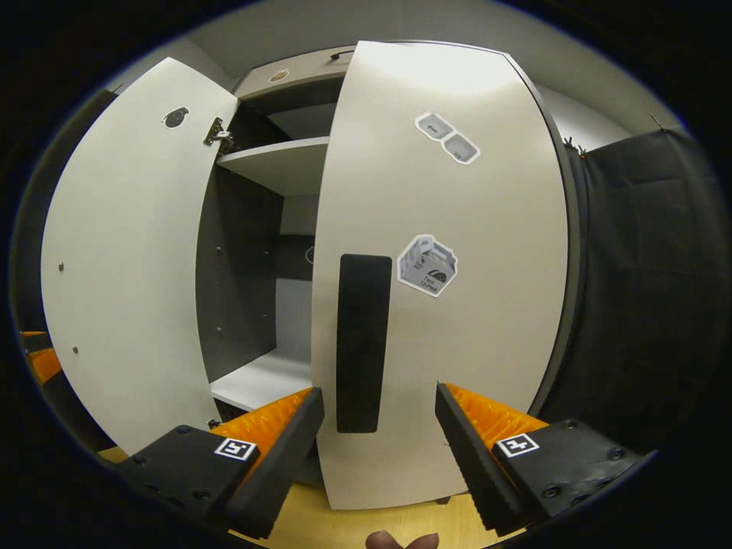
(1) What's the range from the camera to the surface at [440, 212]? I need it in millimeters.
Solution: Close to 173 millimeters.
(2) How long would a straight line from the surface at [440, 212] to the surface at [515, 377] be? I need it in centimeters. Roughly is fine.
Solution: Just about 19 centimeters.
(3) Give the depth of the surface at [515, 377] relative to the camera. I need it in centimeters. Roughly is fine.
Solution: The depth is 19 centimeters.
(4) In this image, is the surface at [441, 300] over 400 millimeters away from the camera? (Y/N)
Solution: N
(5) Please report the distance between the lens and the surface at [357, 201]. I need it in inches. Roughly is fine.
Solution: Roughly 7 inches from the viewpoint.
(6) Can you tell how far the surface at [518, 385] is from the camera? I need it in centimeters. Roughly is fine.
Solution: About 19 centimeters from the camera.
